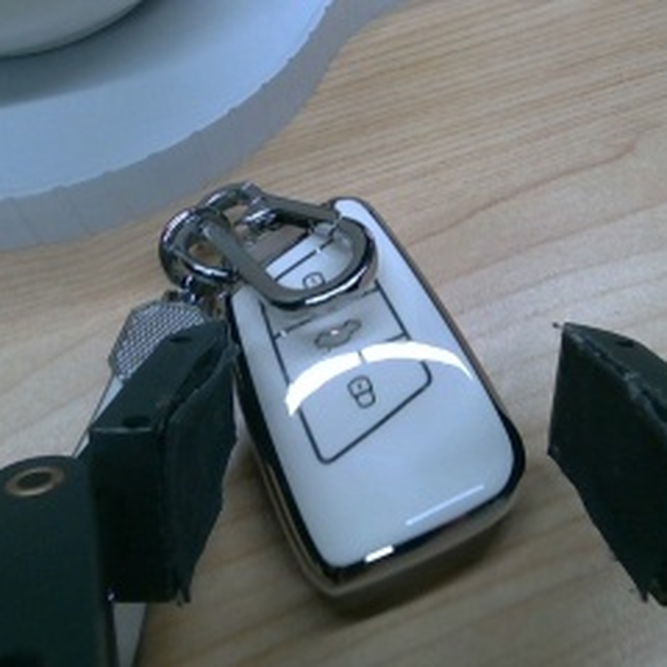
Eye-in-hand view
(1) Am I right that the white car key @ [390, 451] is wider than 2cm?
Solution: Yes
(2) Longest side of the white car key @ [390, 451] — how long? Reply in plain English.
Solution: The real-world length of the white car key @ [390, 451] comes to approximately 6.0cm.
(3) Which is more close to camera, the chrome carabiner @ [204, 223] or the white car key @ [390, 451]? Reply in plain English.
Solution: For the chrome carabiner @ [204, 223] versus the white car key @ [390, 451], closer to the camera is the white car key.
